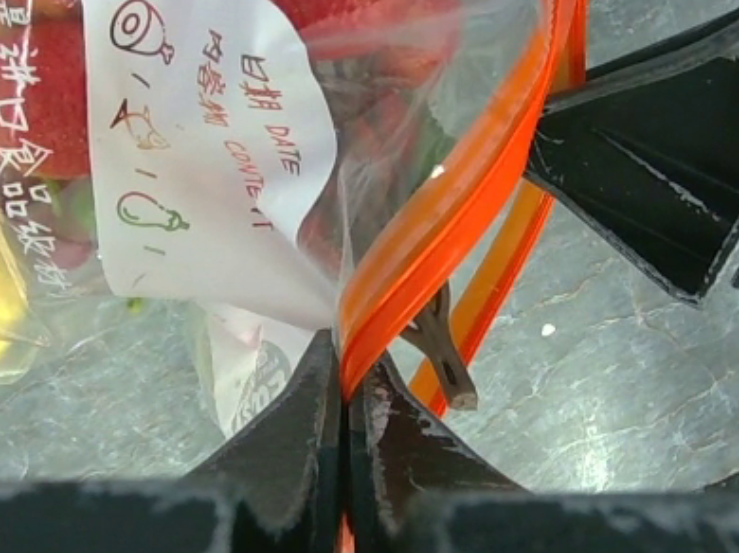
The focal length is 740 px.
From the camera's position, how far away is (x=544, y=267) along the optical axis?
1.201 ft

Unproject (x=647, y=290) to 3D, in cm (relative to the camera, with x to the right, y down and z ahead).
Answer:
(14.7, 0.7, 39.3)

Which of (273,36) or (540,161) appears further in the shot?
(540,161)

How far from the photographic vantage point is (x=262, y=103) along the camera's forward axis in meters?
0.14

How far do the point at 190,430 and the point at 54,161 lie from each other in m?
0.19

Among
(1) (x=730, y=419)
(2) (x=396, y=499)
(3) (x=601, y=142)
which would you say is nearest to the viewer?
(2) (x=396, y=499)

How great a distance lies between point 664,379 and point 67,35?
369mm

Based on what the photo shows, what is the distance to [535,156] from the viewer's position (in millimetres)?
213

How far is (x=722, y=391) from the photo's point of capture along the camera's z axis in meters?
0.44

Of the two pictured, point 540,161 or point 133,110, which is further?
point 540,161

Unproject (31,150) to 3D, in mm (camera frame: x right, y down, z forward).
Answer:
(-78, -29, 169)

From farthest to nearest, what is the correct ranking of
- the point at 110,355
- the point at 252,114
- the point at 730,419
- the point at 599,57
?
the point at 730,419 → the point at 599,57 → the point at 110,355 → the point at 252,114

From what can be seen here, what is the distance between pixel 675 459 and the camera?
0.45 m

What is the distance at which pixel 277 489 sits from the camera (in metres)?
0.07

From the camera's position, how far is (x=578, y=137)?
0.662 feet

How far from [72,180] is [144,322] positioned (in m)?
0.14

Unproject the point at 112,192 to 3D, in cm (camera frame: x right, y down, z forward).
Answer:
(-5.4, -1.8, 15.4)

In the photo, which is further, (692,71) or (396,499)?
(692,71)

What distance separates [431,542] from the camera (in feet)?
0.11

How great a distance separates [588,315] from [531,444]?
7.7 cm

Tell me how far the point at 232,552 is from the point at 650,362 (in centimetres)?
41.2

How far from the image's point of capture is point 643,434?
1.415 ft

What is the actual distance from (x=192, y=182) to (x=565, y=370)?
28.9cm
